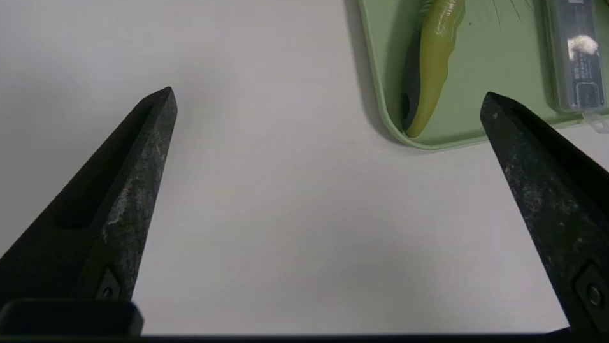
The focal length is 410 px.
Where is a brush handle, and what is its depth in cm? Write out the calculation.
Location: (425, 67)
Endpoints: (410, 45), (449, 55)
Size in pixels = √((449 - 410)² + (55 - 45)²) = 40 px
Physical size ≈ 2.6 cm
Depth = focal length · physical size / size in pixels = 410 · 2.6 / 40 = 26.6 cm
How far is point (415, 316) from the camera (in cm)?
27.3
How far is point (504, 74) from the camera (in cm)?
30.5
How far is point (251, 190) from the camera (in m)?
0.263
